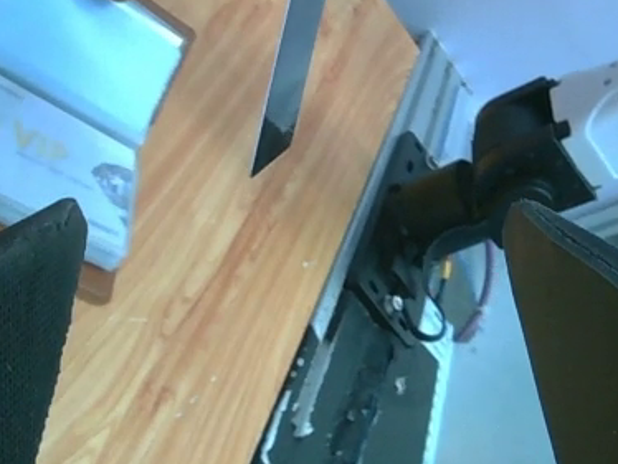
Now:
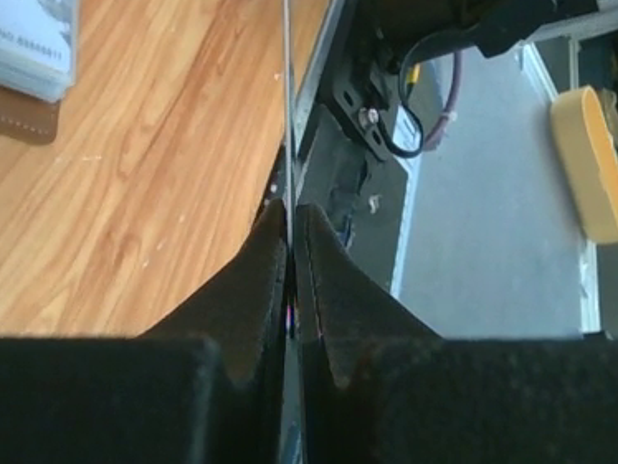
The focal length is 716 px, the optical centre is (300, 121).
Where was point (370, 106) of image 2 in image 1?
[396, 294]
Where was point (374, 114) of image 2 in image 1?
[399, 302]
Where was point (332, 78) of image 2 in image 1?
[359, 268]
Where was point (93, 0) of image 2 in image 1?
[148, 196]
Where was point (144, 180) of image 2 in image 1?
[181, 342]
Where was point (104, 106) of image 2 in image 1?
[152, 278]
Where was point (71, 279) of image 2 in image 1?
[114, 418]
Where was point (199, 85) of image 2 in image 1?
[233, 266]
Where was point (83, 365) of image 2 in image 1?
on the gripper
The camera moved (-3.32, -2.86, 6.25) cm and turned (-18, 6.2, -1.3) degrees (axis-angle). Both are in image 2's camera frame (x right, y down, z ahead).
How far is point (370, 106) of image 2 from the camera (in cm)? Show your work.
Same point in image 1: (396, 294)
Lens distortion: small
With the camera's turn undone = (396, 294) rotated by (18, -6.2, 1.3) degrees = (315, 66)
Parallax in x = 315 - 370 = -55 px
Pixels from centre = 315 - 300 = 15 px
Depth = (focal length * move right - pixels from centre * move ahead) / parallax = (716 * (-3.32) - 15 * 6.25) / (-55) = (-2377.12 - 93.75) / (-55) = -2470.87 / (-55) = 44.9 cm
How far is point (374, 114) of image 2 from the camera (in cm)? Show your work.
Same point in image 1: (399, 302)
Lens distortion: small
With the camera's turn undone = (399, 302) rotated by (18, -6.2, 1.3) degrees = (317, 74)
Parallax in x = 317 - 374 = -57 px
Pixels from centre = 317 - 300 = 17 px
Depth = (focal length * move right - pixels from centre * move ahead) / parallax = (716 * (-3.32) - 17 * 6.25) / (-57) = (-2377.12 - 106.25) / (-57) = -2483.37 / (-57) = 43.6 cm
